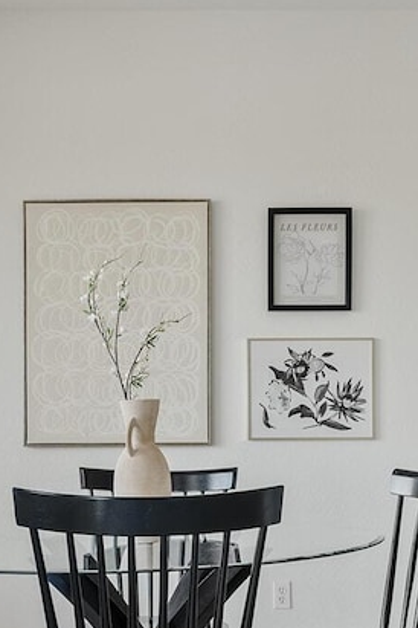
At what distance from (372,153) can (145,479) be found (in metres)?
2.17

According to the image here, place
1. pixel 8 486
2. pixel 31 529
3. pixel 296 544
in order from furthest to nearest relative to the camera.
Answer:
pixel 8 486 → pixel 296 544 → pixel 31 529

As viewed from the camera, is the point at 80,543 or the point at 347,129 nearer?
the point at 80,543

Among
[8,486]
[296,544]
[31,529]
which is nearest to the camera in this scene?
[31,529]

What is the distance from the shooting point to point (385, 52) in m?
4.36

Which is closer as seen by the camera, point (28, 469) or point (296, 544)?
point (296, 544)

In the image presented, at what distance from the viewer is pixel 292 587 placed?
404cm

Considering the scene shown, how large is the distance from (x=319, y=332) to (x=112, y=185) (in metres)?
1.02

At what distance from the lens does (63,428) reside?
13.3 ft

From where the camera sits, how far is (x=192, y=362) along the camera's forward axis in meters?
4.11

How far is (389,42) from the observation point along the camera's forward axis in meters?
4.36

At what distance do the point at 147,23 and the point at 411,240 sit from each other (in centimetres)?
137

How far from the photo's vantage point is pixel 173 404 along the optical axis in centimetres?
408

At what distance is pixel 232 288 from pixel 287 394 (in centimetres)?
48

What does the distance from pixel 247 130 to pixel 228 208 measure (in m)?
0.32

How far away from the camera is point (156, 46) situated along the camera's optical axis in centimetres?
428

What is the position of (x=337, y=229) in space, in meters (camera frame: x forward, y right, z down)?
(4.22, 0.51, -0.32)

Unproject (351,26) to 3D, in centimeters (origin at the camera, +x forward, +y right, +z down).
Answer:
(436, 56, -112)

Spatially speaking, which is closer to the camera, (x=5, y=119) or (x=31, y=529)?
(x=31, y=529)

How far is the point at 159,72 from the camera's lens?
4.27 metres

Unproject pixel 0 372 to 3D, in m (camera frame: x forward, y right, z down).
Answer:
(4.06, -0.84, 0.23)

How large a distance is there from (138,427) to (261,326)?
5.32ft

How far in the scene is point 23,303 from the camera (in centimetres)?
410
